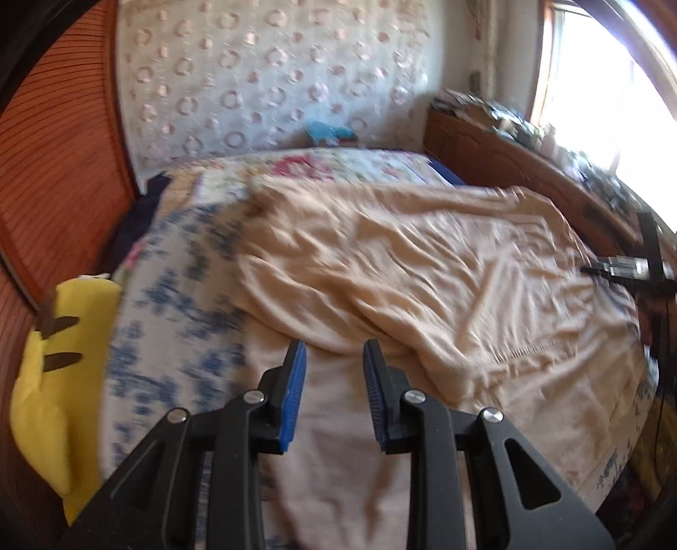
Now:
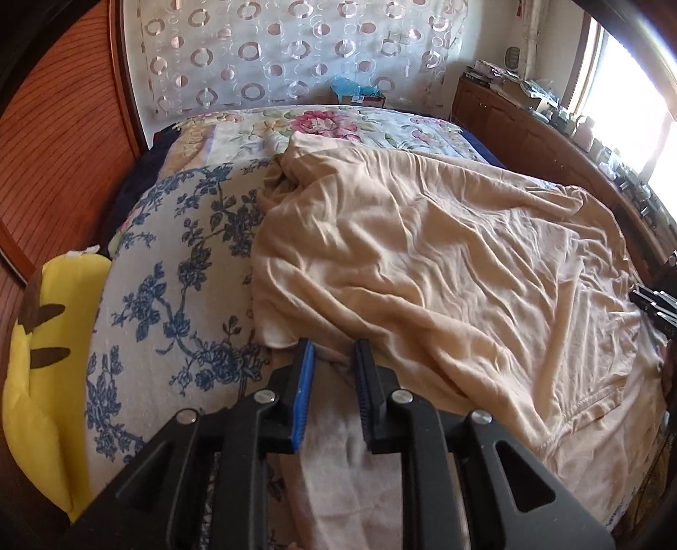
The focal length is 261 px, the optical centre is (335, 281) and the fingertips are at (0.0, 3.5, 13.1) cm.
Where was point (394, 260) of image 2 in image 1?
[331, 252]
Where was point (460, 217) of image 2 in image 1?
[385, 221]
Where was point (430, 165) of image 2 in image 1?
[365, 189]
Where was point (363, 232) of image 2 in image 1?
[309, 236]
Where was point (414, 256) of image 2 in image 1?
[345, 249]
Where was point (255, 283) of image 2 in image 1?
[239, 272]
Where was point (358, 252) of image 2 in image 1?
[305, 249]
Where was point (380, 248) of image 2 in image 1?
[321, 245]
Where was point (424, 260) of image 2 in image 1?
[353, 251]
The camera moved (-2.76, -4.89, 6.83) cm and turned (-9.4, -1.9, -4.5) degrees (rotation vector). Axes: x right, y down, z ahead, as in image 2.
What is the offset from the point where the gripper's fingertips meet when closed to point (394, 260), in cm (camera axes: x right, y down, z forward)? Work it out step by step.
In image 1: (331, 252)
Lens distortion: small
With the camera's turn undone = (331, 252) rotated by (9.4, 1.9, 4.5) degrees = (344, 208)
Parallax in y = 208 - 260 = -52 px
Pixels from centre = 208 - 281 = -73 px
Depth = (focal length * move down - pixels from centre * move ahead) / parallax = (261 * (-4.89) - (-73) * 6.83) / (-52) = (-1276.29 - (-498.59)) / (-52) = -777.7 / (-52) = 15.0 cm
Right of the camera = (x - centre x) * depth / focal length = (394 - 335) * 15.0 / 261 = 3.4 cm
Down from the camera = (y - centre y) * depth / focal length = (260 - 281) * 15.0 / 261 = -1.2 cm
From the fingertips = (right, down, depth) - fingertips = (3.4, -1.2, 15.0) - (0.0, 3.5, 13.1) = (3.4, -4.7, 1.9) cm
Between the fingers? no
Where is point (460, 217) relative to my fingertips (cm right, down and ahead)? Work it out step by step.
In image 1: (385, 221)
Lens distortion: too large to triangulate
Depth by eye: about 17.9 cm
Right of the camera: about 9.6 cm
Down from the camera: about -4.9 cm
From the fingertips = (right, down, depth) - fingertips = (9.6, -4.9, 17.9) - (0.0, 3.5, 13.1) = (9.6, -8.4, 4.8) cm
Between the fingers? no
